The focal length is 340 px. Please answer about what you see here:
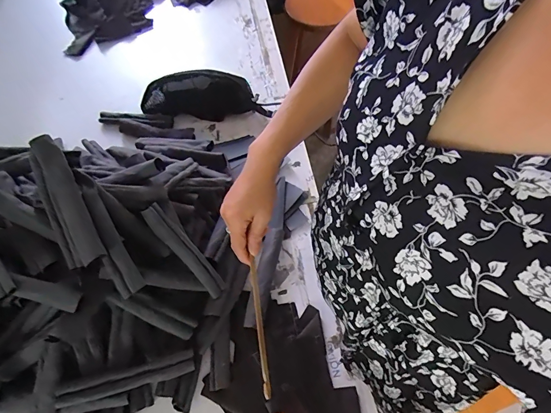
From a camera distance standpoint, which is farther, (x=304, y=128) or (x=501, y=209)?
(x=304, y=128)

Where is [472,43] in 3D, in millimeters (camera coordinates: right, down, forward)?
(115, -96, 201)

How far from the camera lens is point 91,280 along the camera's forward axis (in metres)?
0.50

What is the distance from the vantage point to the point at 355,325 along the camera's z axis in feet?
1.35

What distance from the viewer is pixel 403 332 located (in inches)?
14.39

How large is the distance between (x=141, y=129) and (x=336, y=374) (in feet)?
2.29

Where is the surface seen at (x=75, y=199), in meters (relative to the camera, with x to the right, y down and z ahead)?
(-0.278, -0.010, 0.478)

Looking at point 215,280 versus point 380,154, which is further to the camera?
point 215,280

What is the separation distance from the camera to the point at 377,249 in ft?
0.89

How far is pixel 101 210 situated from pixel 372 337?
41.0 centimetres

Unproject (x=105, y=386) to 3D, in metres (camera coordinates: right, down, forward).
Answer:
(-0.245, 0.260, 0.497)

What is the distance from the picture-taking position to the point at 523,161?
0.18 meters

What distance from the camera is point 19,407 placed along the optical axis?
493 millimetres

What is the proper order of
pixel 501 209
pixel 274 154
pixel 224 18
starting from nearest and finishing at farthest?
pixel 501 209 → pixel 274 154 → pixel 224 18

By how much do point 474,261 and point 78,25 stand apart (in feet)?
4.26

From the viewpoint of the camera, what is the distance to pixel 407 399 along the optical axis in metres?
0.42

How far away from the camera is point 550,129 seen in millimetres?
166

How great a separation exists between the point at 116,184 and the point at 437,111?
0.48 meters

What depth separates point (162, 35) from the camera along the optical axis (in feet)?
3.78

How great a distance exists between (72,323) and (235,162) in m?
0.44

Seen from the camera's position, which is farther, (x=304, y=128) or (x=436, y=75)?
(x=304, y=128)

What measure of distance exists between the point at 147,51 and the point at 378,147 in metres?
1.15

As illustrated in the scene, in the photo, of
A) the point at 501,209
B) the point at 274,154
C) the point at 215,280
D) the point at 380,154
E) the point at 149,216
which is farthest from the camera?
the point at 215,280
